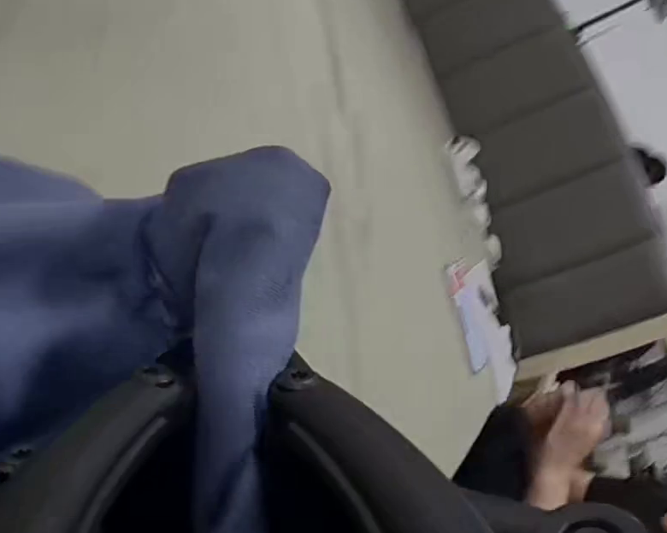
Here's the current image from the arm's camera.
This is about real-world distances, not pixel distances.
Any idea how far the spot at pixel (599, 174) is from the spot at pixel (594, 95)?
The real-world distance between the spot at pixel (599, 174) and the spot at pixel (594, 95) is approximately 16.2 cm.
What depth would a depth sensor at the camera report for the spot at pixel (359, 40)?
The spot at pixel (359, 40) appears at a camera distance of 61.8 cm.
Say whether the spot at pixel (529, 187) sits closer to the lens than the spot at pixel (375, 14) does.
No
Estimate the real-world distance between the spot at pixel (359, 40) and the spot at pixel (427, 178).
The spot at pixel (359, 40) and the spot at pixel (427, 178) sit about 21.8 cm from each other.
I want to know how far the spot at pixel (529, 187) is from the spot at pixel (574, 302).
Between the spot at pixel (529, 187) and the spot at pixel (574, 302), the distance is 24.8 cm.
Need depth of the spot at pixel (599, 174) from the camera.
The camera sees the spot at pixel (599, 174) at a depth of 88.8 cm.
